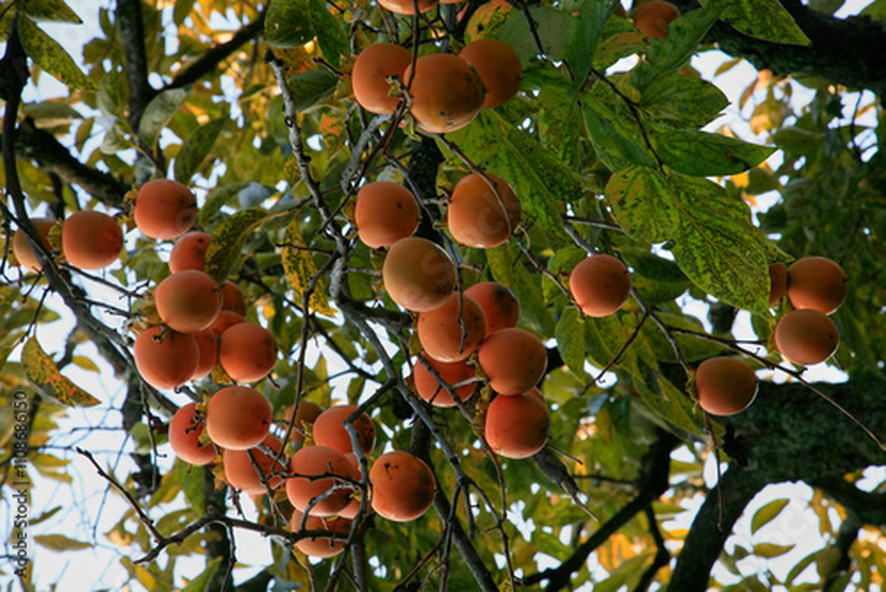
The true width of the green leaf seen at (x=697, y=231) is 0.070 m.
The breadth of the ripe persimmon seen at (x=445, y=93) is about 0.058 m.
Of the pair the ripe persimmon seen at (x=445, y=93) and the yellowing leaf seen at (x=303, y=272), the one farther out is the yellowing leaf.
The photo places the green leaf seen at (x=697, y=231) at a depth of 0.955 m.
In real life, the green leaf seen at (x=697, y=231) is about 0.155 m long.
